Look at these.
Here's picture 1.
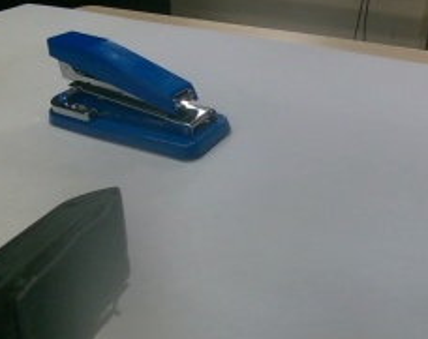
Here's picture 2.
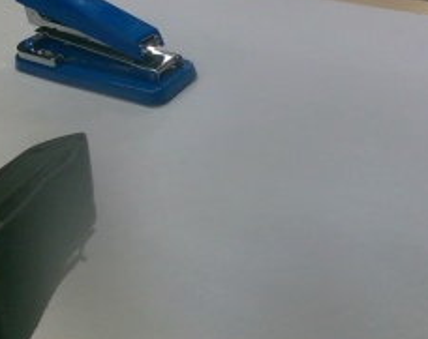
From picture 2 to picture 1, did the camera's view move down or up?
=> Up
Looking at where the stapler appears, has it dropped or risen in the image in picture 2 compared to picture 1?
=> Risen
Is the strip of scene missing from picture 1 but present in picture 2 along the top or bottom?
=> Bottom
